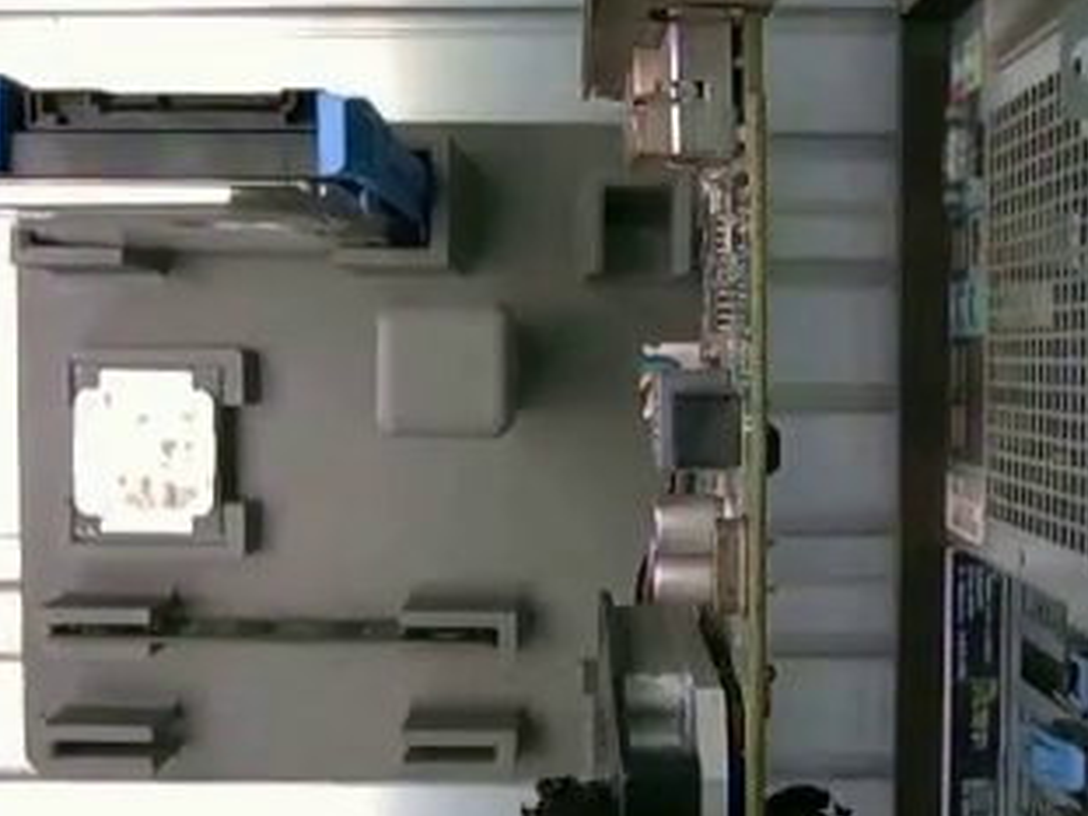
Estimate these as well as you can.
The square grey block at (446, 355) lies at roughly 0.295 metres from the camera.
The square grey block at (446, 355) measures 0.028 metres across.
